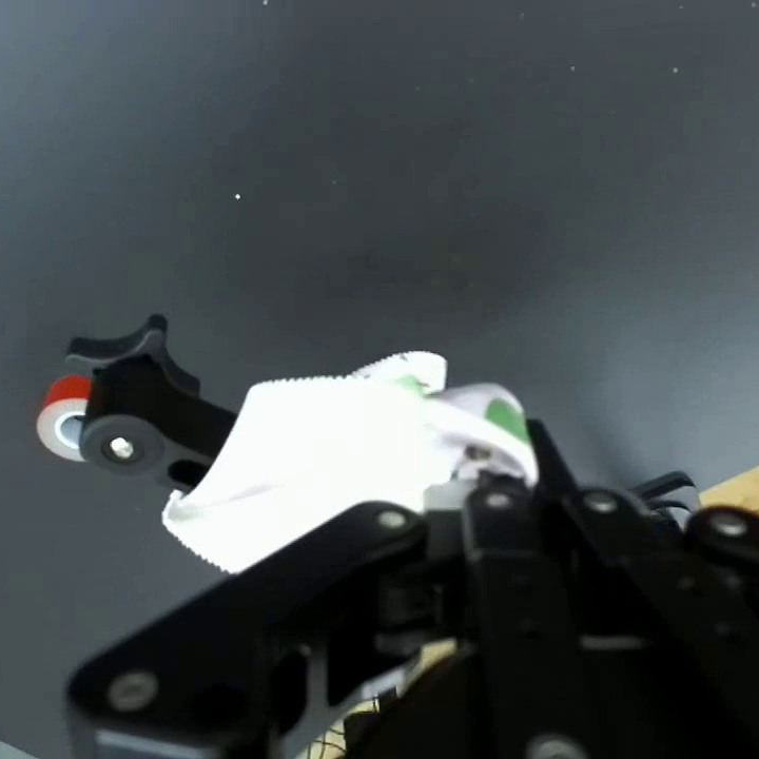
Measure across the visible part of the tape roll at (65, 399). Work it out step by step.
Actual size: about 5.3 cm
Opposite edges: (58, 456), (66, 376)
Apparent size = sqrt((66 - 58)^2 + (456 - 376)^2) = 80 px
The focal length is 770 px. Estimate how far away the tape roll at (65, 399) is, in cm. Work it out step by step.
Depth = focal length * actual size / apparent size = 770 * 5.3 / 80 = 51.0 cm
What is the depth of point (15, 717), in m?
0.71
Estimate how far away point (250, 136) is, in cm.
40.6
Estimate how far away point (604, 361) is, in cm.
52.9
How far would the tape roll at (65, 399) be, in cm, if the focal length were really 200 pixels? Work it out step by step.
Depth = focal length * actual size / apparent size = 200 * 5.3 / 80 = 13.2 cm
